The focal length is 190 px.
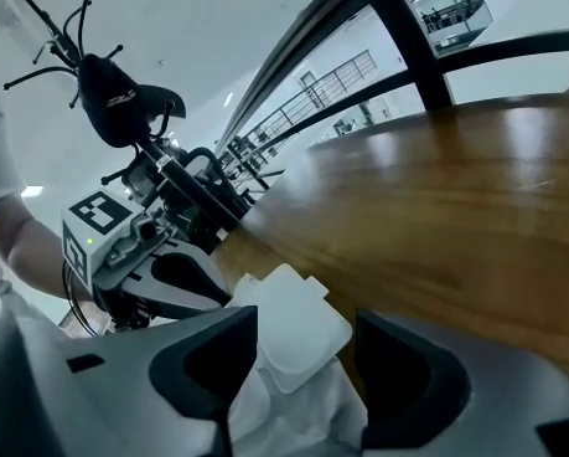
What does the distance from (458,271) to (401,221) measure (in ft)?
0.226

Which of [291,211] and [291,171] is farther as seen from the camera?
[291,171]

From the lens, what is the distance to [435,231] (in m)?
0.121

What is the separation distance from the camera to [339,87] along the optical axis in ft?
15.963

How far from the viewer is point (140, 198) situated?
79.6 cm

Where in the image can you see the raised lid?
[290, 321]

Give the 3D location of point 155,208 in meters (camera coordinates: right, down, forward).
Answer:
(-0.679, -0.100, 0.888)

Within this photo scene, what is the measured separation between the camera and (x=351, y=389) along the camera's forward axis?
0.093 meters

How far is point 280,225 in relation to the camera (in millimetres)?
314

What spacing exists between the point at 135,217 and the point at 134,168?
763 millimetres

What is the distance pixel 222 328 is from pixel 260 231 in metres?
0.287

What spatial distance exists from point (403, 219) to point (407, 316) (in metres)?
0.087

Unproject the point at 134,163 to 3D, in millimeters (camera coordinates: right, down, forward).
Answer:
(-667, -277, 687)

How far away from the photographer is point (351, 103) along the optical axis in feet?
1.362

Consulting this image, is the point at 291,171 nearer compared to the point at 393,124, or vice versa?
the point at 393,124

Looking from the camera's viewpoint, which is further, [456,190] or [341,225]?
[341,225]

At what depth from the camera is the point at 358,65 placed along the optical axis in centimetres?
458.2

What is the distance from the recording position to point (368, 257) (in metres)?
0.154
